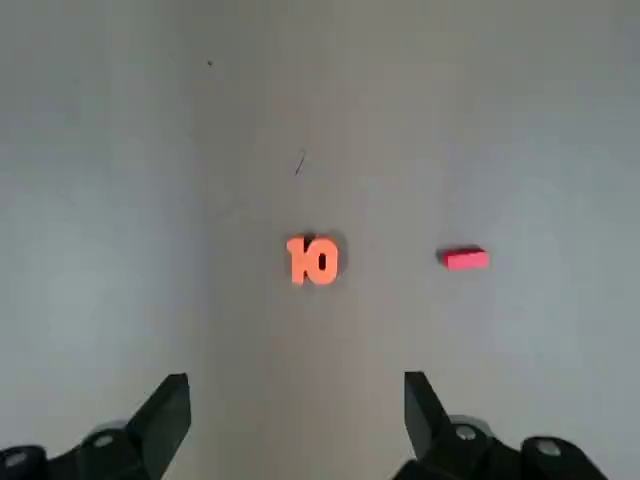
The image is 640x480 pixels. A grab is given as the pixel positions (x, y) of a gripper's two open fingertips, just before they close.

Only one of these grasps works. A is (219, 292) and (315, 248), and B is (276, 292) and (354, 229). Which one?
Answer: B

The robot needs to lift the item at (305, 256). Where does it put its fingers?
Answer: [[278, 291], [350, 228]]

